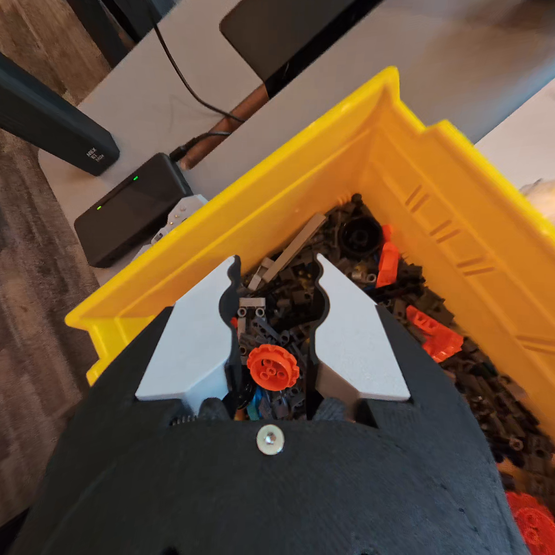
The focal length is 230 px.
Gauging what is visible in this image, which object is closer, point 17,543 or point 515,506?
point 17,543

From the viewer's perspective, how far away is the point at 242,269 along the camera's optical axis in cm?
19.7

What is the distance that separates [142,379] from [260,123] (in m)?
0.24

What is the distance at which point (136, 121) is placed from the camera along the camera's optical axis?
267 mm

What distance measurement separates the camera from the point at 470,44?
7.46 inches

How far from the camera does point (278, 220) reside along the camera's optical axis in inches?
6.29

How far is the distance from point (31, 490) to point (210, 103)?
6.246 ft

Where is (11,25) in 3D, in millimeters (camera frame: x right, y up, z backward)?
(-1684, 1596, -1477)

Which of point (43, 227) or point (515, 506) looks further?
point (43, 227)

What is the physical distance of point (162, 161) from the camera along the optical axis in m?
0.23

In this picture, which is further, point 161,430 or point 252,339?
point 252,339

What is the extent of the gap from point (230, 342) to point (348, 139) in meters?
0.12

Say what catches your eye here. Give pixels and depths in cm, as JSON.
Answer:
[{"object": "grey beam", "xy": [295, 244], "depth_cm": 18.4}, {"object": "black tyre", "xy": [359, 234], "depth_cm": 17.8}, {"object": "desk", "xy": [431, 72], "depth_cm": 19.5}, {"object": "orange wheel hub", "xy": [272, 367], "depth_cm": 17.2}, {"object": "yellow bin", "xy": [300, 180], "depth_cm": 13.3}]

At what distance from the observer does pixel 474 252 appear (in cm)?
11.7

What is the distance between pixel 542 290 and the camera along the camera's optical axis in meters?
0.10

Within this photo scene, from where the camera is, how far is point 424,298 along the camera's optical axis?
0.17 metres

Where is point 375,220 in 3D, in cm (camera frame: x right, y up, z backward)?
(7.1, 4.1, -16.8)

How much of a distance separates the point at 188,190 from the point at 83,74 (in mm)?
1786
